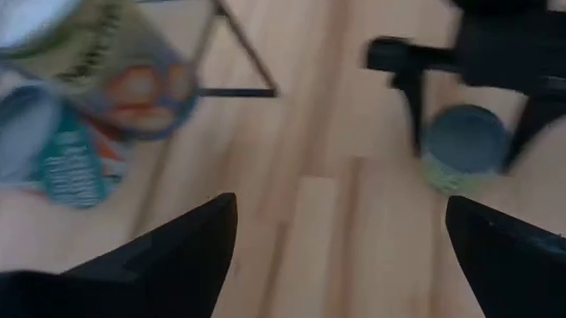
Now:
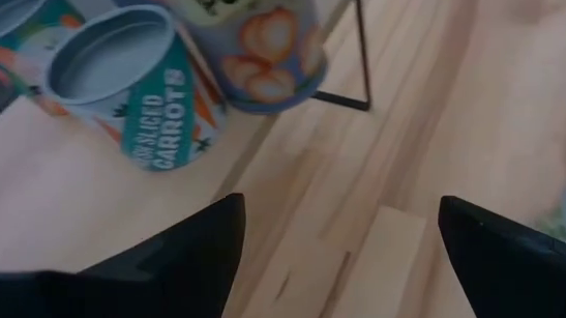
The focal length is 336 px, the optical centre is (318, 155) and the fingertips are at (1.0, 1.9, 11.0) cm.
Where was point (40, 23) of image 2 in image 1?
out of view
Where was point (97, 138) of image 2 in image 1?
[23, 198]
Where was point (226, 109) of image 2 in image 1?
[129, 142]
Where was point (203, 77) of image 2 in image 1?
[98, 124]
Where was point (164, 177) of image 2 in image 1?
[92, 210]
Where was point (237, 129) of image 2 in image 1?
[143, 156]
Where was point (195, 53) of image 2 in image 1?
[85, 105]
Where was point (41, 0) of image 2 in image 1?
out of view
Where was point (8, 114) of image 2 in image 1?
out of view
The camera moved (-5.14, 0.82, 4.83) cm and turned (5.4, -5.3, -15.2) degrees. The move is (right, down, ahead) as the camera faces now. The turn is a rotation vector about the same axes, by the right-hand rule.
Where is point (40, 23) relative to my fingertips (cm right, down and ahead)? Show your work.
In image 1: out of view, so can't triangulate
Estimated depth ≈ 17.9 cm
Right of the camera ≈ -15.0 cm
Down from the camera ≈ -7.1 cm
Offset = (right, down, depth) − fingertips = (-15.0, -7.1, 17.9) − (1.0, 1.9, 11.0) = (-16.0, -9.0, 6.9) cm
Between the fingers? no
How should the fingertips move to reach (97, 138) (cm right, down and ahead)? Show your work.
In image 1: (23, 198)
Lens distortion: small, but the point shifts too little to triangulate reliably
Estimated depth ≈ 19.6 cm
Right of the camera = (x − centre x) × depth ÷ focal length = (97 − 318) × 19.6 ÷ 336 = -12.9 cm
Down from the camera = (y − centre y) × depth ÷ focal length = (138 − 155) × 19.6 ÷ 336 = -1.0 cm
Offset = (right, down, depth) − fingertips = (-12.9, -1.0, 19.6) − (1.0, 1.9, 11.0) = (-13.9, -2.9, 8.6) cm
Between the fingers? no
